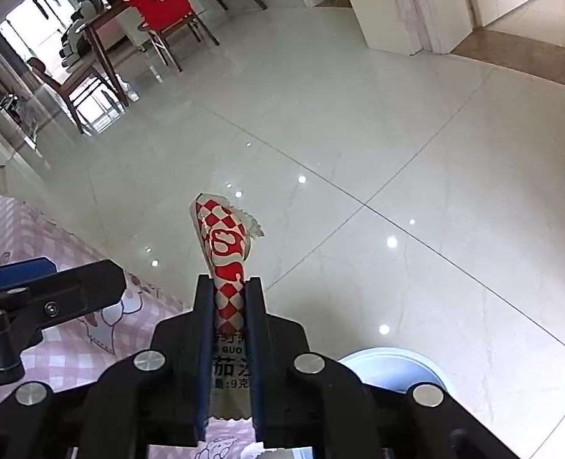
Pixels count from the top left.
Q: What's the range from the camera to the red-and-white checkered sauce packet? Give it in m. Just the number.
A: 0.12
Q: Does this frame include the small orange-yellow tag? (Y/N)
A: N
